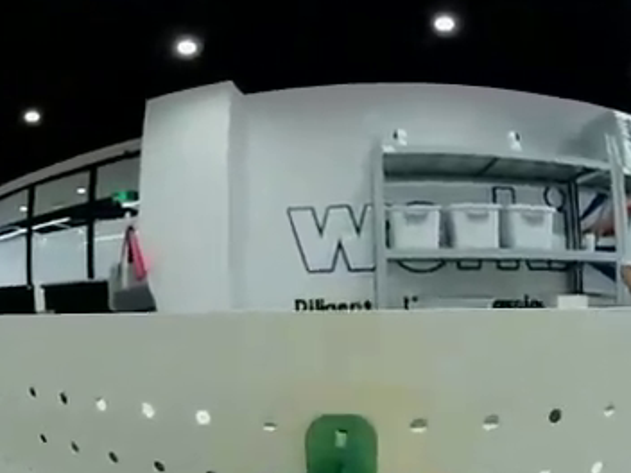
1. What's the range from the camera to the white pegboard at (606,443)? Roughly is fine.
10cm.
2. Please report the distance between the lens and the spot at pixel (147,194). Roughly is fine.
254cm.
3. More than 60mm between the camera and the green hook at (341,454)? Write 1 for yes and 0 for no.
1
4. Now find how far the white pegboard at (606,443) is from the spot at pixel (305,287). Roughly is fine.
248cm.
